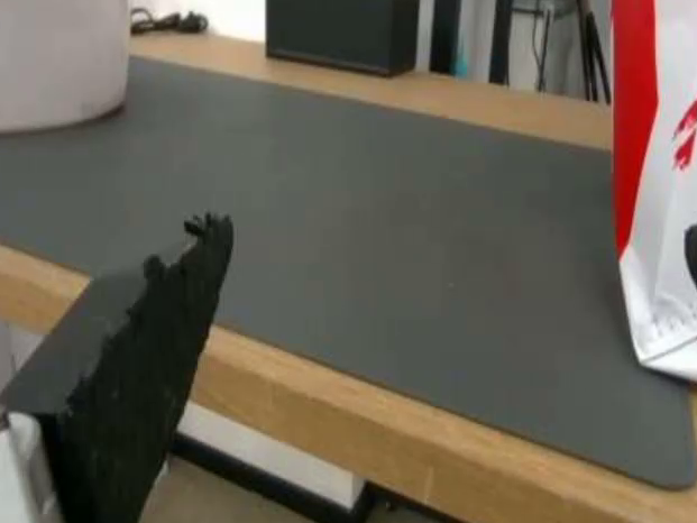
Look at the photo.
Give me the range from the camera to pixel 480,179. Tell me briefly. It's 45 centimetres away.
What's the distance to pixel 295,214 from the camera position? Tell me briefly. 39 centimetres, roughly.
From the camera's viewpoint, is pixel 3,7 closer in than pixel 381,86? Yes
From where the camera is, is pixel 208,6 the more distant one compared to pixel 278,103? Yes
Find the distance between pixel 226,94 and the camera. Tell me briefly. Around 63 centimetres.
